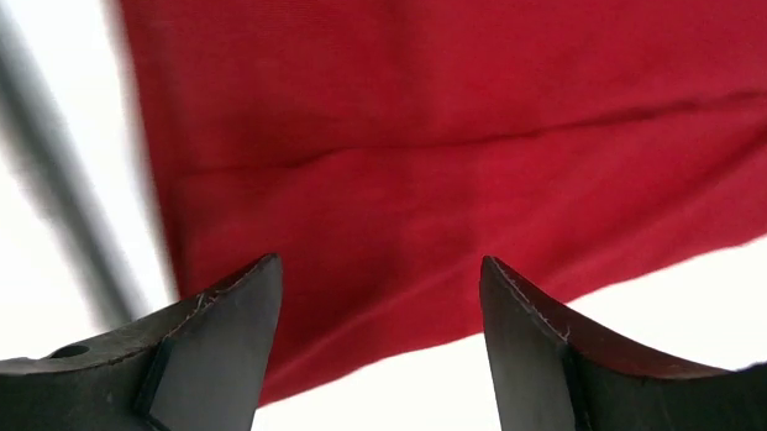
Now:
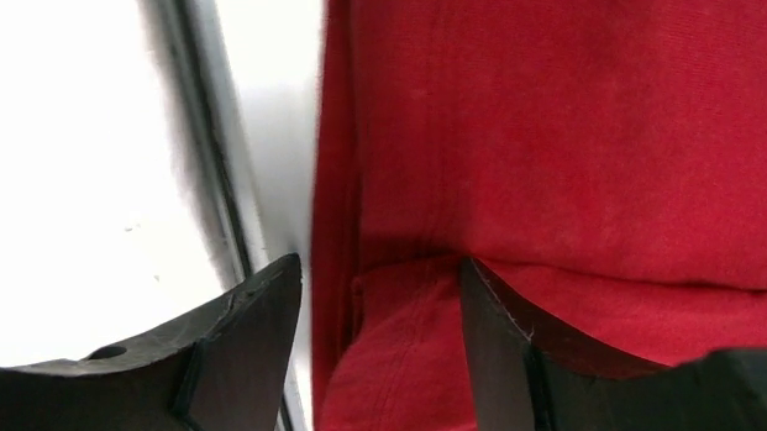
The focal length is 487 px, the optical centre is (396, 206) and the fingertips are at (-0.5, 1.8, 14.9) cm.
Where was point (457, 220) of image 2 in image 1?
[257, 114]
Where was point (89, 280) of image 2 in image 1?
out of view
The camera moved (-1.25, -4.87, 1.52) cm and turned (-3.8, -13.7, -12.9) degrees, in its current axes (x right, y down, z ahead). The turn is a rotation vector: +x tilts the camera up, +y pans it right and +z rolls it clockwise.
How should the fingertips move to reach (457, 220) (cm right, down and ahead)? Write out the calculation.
Match in image 1: (257, 114)
Lens distortion: small
Without the rotation = (257, 114) rotated by (3.8, 13.7, 12.9) degrees = (402, 68)
Shift in y = 68 - 220 = -152 px
Pixels from centre = 68 - 206 = -138 px
Depth = (focal length · move down - pixels from centre · move ahead) / shift = (487 · (-4.87) - (-138) · 1.52) / (-152) = (-2371.69 - (-209.76)) / (-152) = -2161.93 / (-152) = 14.2 cm
Right of the camera = (x - centre x) · depth / focal length = (457 - 396) · 14.2 / 487 = 1.8 cm
Down from the camera = (y - centre y) · depth / focal length = (220 - 206) · 14.2 / 487 = 0.4 cm
From the fingertips = (right, down, depth) - fingertips = (1.8, 0.4, 14.2) - (-0.5, 1.8, 14.9) = (2.3, -1.4, -0.7) cm
Between the fingers? maybe
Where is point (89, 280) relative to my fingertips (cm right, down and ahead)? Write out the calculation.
Match in image 1: out of view, so can't triangulate
Depth ≈ 13.8 cm
Right of the camera = (x - centre x) · depth / focal length = (89 - 396) · 13.8 / 487 = -8.7 cm
Down from the camera = (y - centre y) · depth / focal length = (280 - 206) · 13.8 / 487 = 2.1 cm
From the fingertips = (right, down, depth) - fingertips = (-8.7, 2.1, 13.8) - (-0.5, 1.8, 14.9) = (-8.2, 0.3, -1.1) cm
Between the fingers? no
